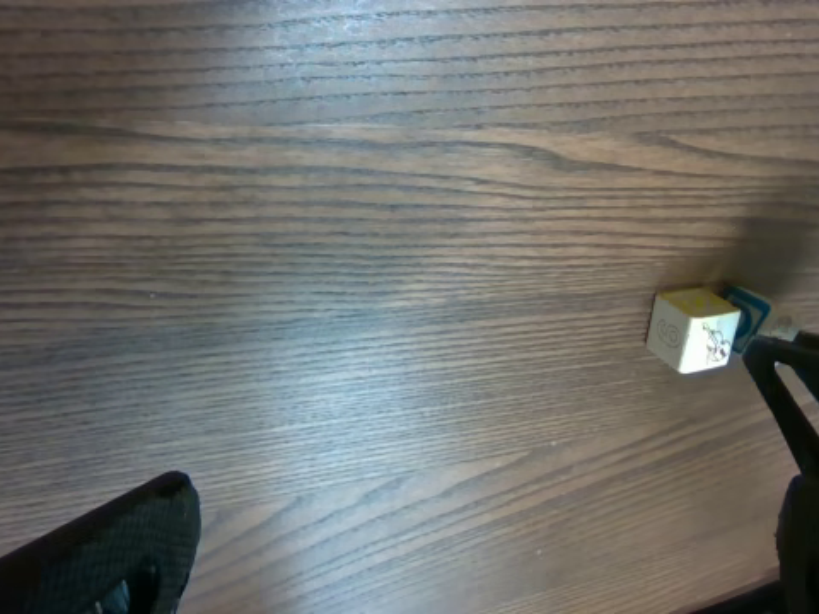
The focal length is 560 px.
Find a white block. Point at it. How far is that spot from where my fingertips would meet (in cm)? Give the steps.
Where the fingertips would meet: pixel (474, 504), depth ≈ 9.5 cm
White block: pixel (695, 318), depth ≈ 25.5 cm
Forward = object depth - fingertip depth = 25.5 - 9.5 = 16.0 cm
Right of the fingertips ≈ 10.0 cm
Down from the fingertips ≈ -2.9 cm
Total distance = √(forward² + right² + down²) = √(16.0² + 10.0² + (-2.9)²) = 19.1 cm
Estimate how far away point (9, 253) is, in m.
0.171
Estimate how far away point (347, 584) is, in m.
0.288
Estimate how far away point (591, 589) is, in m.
0.374
